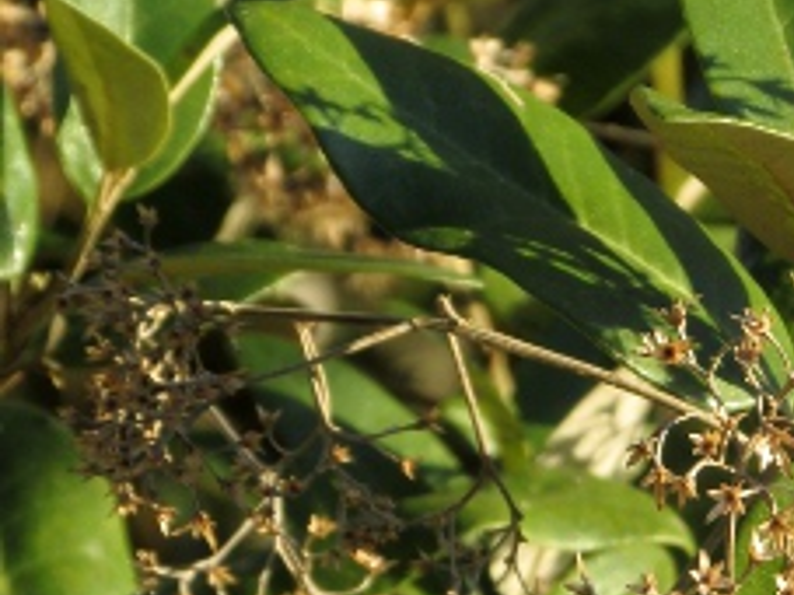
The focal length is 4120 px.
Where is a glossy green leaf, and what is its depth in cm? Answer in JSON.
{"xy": [498, 180], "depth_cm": 57.4}
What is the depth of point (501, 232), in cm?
56.7
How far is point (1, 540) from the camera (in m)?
0.661
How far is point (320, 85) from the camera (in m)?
0.566
